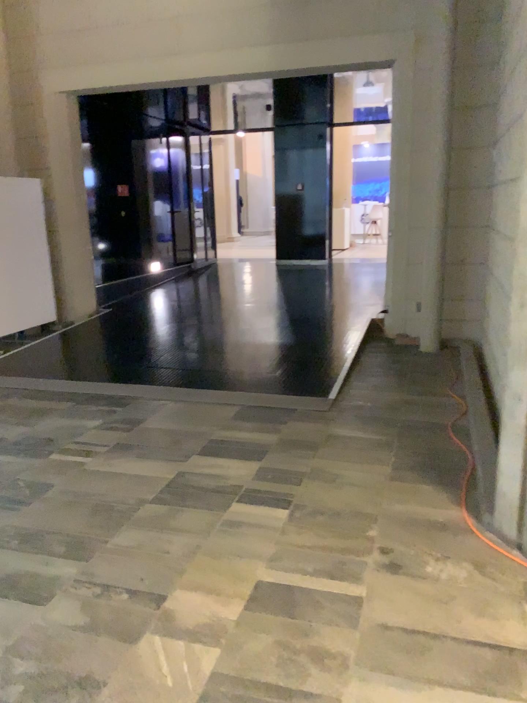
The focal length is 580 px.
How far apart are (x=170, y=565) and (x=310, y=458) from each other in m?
1.29

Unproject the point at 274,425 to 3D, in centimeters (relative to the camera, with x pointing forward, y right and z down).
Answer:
(414, 9, 58)

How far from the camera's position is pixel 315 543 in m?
2.68

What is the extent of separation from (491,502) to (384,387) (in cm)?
210

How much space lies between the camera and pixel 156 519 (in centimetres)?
291

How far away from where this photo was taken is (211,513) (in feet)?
9.73

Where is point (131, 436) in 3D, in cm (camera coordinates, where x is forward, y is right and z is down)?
(399, -90, 64)

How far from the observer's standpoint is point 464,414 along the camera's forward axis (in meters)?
4.13

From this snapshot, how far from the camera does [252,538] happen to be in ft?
8.97

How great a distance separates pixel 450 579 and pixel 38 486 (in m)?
2.24

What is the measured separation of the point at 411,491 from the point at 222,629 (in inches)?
54.8

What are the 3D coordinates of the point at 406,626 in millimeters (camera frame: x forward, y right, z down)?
(2156, 533, 1046)

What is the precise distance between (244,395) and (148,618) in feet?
8.72

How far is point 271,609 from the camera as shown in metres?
2.25

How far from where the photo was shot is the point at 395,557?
8.42 feet

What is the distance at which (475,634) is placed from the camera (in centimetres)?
211

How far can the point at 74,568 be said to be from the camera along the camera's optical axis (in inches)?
99.5

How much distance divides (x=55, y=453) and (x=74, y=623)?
5.59 ft
